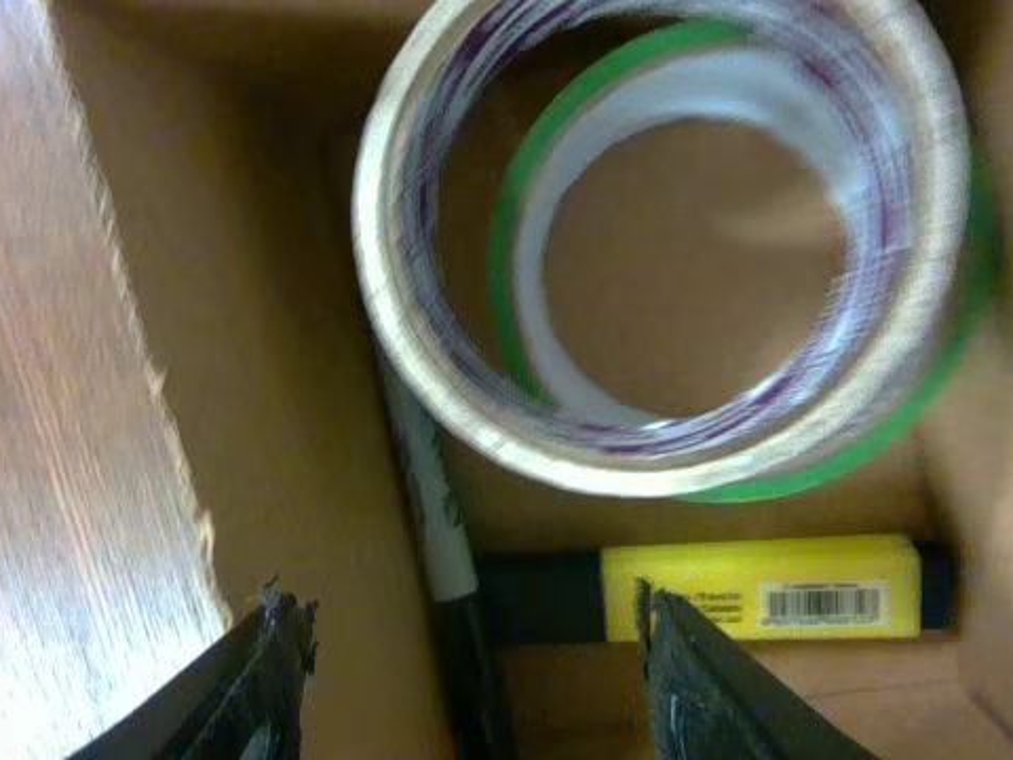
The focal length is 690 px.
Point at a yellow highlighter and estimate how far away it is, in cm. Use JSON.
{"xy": [853, 587], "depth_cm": 16.6}
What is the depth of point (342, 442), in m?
0.153
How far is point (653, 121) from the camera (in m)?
0.169
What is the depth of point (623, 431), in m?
0.122
